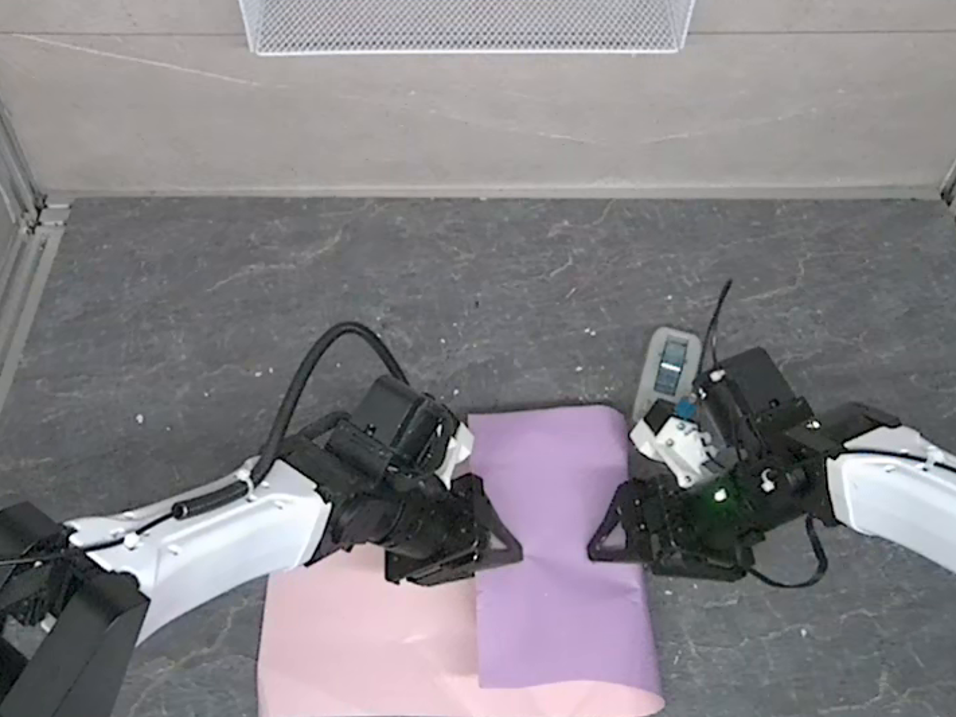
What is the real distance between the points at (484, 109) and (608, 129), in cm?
15.4
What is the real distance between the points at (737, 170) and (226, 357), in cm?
67.0
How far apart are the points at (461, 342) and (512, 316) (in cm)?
6.8
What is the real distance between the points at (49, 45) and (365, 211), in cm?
40.5
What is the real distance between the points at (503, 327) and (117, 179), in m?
0.537
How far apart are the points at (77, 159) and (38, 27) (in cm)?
18.7
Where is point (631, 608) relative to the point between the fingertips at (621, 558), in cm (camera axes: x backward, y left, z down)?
3.7, -0.1, 3.2
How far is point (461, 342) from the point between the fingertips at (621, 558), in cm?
31.8
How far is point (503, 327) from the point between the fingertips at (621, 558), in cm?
32.0
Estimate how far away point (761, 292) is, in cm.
113.7
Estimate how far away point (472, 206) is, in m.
1.220
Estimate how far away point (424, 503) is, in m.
0.765
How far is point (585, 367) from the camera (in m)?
1.067
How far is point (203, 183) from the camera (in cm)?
125.8
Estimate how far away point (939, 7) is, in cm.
106.3
